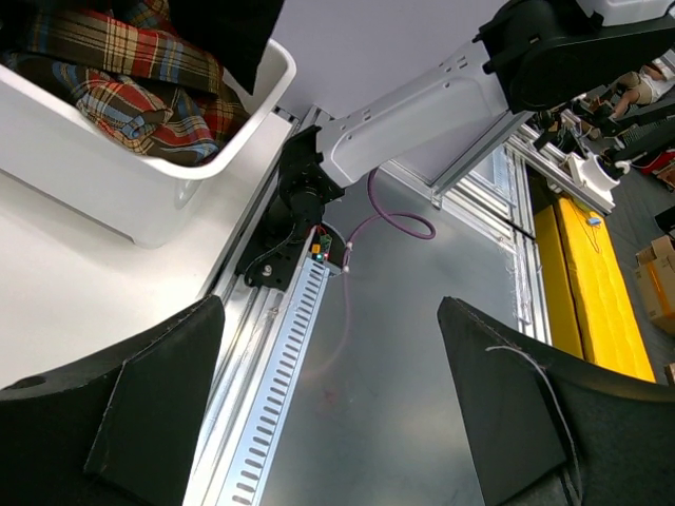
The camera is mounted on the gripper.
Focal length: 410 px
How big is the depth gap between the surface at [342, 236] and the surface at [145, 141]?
Around 316 mm, I think.
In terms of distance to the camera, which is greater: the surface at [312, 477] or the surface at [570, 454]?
The surface at [312, 477] is the more distant one.
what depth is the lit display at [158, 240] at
I can't see the lit display here.
